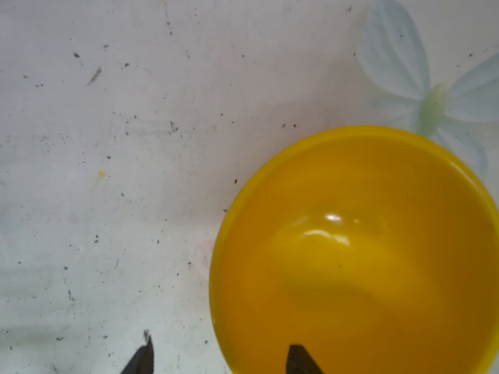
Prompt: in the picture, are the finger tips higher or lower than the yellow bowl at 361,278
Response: lower

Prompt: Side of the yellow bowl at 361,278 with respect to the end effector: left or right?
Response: right

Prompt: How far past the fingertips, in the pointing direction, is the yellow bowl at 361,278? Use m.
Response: 0.054

